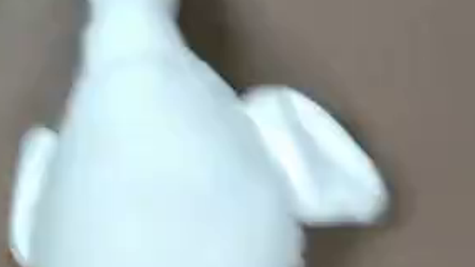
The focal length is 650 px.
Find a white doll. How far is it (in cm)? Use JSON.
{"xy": [168, 198], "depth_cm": 21.9}
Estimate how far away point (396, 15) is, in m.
0.294
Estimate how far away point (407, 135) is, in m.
0.298
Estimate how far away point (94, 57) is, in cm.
22.8
